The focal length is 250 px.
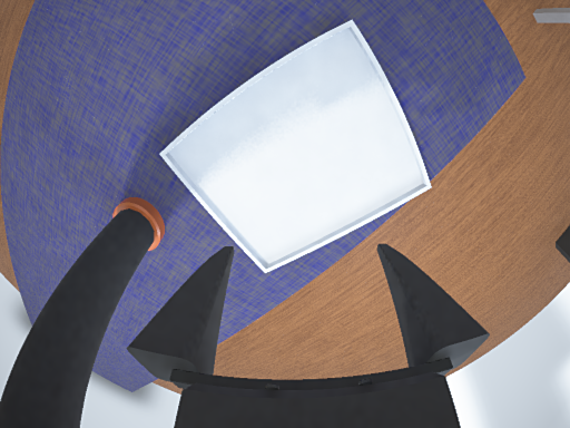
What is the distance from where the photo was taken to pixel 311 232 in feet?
1.13

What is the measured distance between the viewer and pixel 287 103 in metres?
0.26

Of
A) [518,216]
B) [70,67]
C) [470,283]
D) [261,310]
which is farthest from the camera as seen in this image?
[470,283]

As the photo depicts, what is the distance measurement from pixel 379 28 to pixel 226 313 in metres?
0.52

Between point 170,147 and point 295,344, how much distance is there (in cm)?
218.3

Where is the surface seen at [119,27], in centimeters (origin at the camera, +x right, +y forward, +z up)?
(-20.9, 19.8, 23.6)

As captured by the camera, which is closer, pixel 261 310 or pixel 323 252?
pixel 323 252

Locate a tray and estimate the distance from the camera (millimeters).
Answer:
(302, 151), 285 millimeters

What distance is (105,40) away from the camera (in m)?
0.20

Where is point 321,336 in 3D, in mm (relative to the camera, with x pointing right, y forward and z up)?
(313, 1945, -1056)

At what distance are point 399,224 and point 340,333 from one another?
115.3 cm

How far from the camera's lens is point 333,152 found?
0.28 metres

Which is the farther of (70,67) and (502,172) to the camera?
(502,172)

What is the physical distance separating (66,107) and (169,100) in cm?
19.5

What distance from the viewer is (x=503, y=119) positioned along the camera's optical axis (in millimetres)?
963

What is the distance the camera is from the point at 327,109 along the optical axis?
259mm

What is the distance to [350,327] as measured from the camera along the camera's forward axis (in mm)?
1875

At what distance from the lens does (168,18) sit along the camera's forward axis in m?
0.20
